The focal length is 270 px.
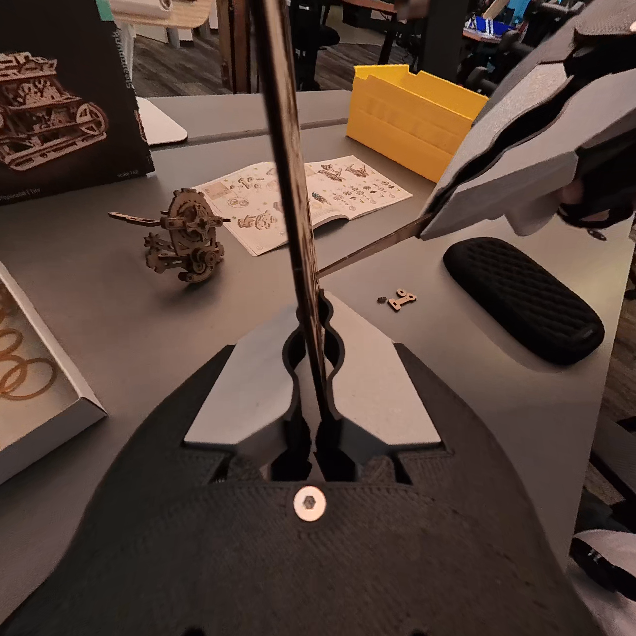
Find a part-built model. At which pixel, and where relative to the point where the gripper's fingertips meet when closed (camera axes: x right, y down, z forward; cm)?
(187, 234), offset (-10.6, -5.4, 6.4)

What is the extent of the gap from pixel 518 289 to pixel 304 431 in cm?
29.1

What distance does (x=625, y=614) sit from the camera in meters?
0.170

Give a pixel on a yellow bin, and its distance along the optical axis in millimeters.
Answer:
(413, 117), 442 millimeters

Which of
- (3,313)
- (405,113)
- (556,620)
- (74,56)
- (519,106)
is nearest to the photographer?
(556,620)

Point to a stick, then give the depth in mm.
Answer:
(368,249), 143 mm

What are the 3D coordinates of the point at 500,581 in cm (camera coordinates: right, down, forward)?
(2.8, 4.1, 4.1)

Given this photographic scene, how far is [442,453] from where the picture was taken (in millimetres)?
62

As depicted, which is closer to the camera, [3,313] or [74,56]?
[3,313]

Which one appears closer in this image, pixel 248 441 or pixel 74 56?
pixel 248 441

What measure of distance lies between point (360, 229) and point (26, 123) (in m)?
0.334

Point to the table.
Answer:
[240,327]

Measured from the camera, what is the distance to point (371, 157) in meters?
0.498

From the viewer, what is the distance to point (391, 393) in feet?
0.252

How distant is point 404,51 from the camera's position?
4.517 metres

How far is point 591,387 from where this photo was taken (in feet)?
0.872

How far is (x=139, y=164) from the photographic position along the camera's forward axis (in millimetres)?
312

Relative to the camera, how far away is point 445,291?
0.310 meters

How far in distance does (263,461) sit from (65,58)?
0.354 m

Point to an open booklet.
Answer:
(344, 192)

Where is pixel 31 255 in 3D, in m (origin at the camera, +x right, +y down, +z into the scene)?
(-0.245, -0.054, 0.228)

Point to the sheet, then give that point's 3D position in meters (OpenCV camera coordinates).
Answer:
(289, 179), at (-0.006, -0.031, 0.060)

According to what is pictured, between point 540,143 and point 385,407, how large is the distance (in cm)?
13.5
